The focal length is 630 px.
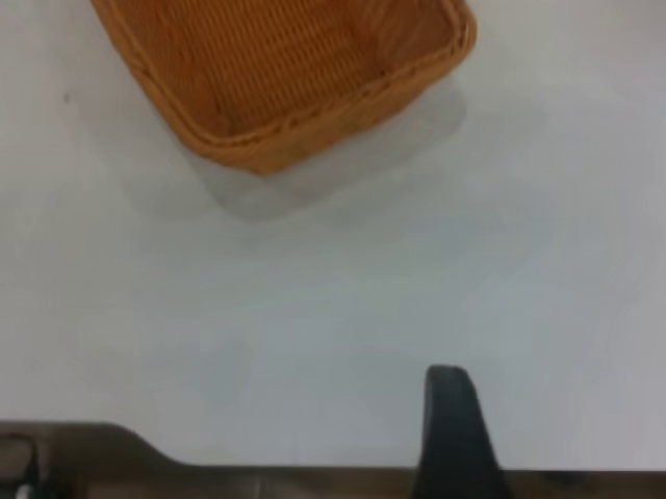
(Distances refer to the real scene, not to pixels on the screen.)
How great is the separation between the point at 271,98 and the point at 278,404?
22.2 centimetres

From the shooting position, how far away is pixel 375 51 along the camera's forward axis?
1.576 ft

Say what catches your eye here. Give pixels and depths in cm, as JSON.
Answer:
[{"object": "basket", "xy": [282, 73], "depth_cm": 47.6}]

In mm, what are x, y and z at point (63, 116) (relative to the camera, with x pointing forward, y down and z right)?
(471, -102, -195)

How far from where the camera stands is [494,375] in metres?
0.405

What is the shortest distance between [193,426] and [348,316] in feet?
0.395

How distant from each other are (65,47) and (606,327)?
442mm

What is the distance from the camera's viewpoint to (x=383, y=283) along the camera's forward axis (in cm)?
42.7

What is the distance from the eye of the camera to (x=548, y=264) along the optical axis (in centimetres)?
43.0

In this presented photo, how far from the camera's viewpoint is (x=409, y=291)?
42.5cm

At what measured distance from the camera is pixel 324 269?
0.431 meters

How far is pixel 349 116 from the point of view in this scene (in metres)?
0.377

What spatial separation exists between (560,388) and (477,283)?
3.28 inches

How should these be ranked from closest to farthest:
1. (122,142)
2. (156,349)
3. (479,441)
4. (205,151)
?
1. (479,441)
2. (205,151)
3. (156,349)
4. (122,142)

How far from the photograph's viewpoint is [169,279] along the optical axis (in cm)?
43.1

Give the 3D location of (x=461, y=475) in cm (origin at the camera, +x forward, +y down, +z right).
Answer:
(8.8, 3.1, 1.8)

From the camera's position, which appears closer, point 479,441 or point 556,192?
point 479,441

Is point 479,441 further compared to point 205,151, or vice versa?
point 205,151
